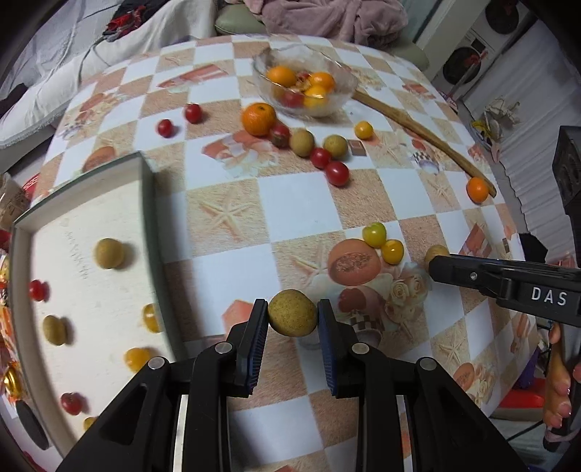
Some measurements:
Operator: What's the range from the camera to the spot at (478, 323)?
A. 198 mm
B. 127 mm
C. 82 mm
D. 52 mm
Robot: A
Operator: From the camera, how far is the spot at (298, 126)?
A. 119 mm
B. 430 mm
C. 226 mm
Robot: C
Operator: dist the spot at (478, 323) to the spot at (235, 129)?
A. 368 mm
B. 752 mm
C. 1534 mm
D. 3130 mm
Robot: A
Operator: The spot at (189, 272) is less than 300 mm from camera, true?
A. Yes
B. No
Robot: A
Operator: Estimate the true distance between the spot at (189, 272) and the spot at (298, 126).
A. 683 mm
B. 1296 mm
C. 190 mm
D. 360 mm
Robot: C
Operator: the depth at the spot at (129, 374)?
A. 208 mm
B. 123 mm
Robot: B
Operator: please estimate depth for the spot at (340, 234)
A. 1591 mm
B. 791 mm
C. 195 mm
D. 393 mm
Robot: C
